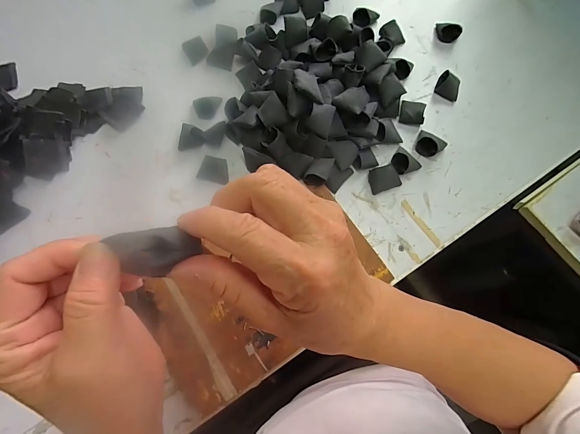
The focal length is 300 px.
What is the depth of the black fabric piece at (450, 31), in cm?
50.3
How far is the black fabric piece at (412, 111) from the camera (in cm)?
45.4
